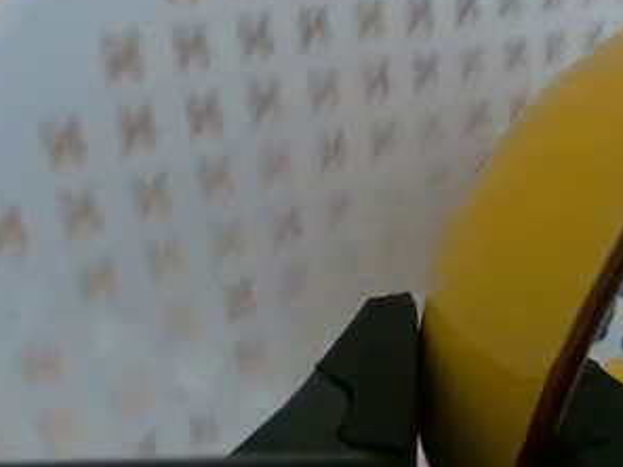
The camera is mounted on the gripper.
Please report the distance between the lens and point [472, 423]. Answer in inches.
It's roughly 2.8 in from the lens.
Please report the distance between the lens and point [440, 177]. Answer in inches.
It's roughly 5.6 in from the lens.
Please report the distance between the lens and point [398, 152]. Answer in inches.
It's roughly 5.4 in from the lens.
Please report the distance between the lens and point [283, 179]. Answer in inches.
It's roughly 5.0 in from the lens.
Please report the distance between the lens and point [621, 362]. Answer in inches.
It's roughly 5.6 in from the lens.
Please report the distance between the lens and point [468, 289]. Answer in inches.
It's roughly 3.1 in from the lens.
